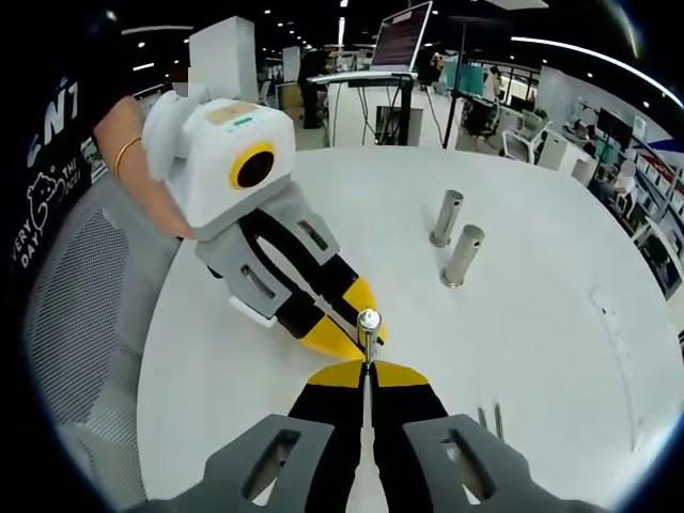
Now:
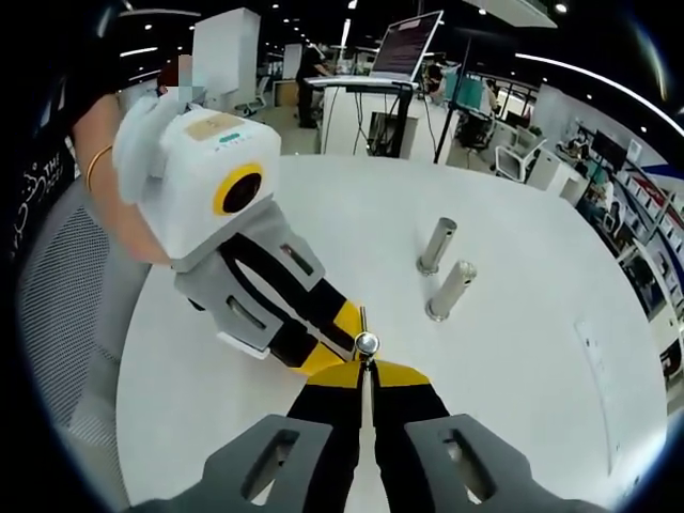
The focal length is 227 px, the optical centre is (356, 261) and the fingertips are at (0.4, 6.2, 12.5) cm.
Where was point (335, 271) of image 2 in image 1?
[350, 248]
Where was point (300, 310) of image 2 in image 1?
[312, 283]
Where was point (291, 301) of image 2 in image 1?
[304, 274]
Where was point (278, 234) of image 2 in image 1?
[296, 211]
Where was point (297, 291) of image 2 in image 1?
[310, 264]
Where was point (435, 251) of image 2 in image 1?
[445, 223]
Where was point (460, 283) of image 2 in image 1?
[470, 246]
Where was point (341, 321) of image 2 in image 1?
[349, 296]
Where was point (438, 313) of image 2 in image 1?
[453, 280]
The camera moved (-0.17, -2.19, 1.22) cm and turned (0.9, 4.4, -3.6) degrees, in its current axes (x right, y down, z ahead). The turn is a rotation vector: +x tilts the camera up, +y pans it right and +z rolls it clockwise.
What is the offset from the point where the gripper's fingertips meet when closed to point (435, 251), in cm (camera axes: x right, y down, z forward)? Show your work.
Same point in image 1: (445, 223)
Lens distortion: too large to triangulate
Estimated depth ≈ 22.2 cm
Right of the camera ≈ 8.1 cm
Down from the camera ≈ -1.0 cm
Offset = (right, down, depth) - fingertips = (8.1, -1.0, 22.2) - (0.4, 6.2, 12.5) = (7.7, -7.2, 9.7) cm
Is that point where the fingertips would close? no
